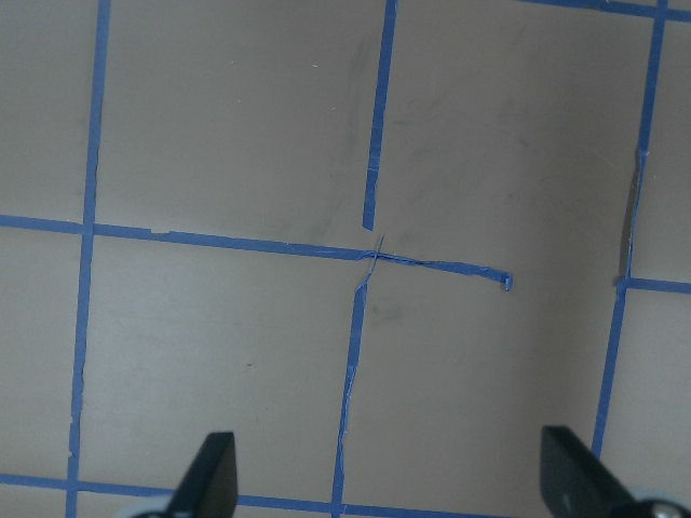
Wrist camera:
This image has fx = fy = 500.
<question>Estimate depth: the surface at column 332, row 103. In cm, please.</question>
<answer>43.7 cm</answer>
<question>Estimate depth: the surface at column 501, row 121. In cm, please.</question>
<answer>44.2 cm</answer>
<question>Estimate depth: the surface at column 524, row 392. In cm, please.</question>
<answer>46.6 cm</answer>
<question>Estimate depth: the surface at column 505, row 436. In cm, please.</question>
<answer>46.9 cm</answer>
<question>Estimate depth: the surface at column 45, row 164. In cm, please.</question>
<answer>43.5 cm</answer>
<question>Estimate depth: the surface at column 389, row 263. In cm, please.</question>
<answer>45.1 cm</answer>
